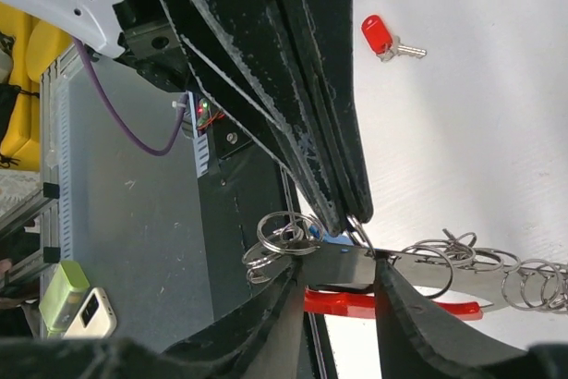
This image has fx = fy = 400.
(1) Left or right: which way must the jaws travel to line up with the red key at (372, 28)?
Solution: Right.
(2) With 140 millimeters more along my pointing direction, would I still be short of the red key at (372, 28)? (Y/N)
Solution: Y.
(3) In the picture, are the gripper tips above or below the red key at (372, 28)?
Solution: Below.
